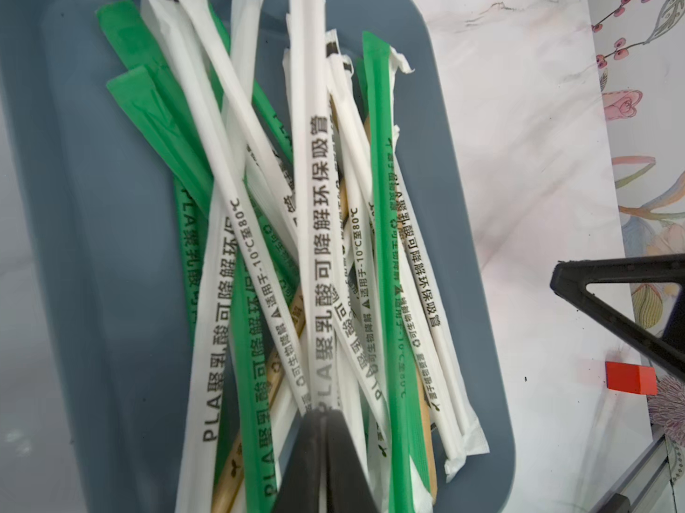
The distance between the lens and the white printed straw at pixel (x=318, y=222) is 127 mm.
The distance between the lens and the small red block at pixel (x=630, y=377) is 356 mm.
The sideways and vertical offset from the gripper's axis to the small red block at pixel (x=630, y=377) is 348 mm right and 190 mm down.
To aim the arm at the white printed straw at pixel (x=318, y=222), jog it 3 mm left and 42 mm up.
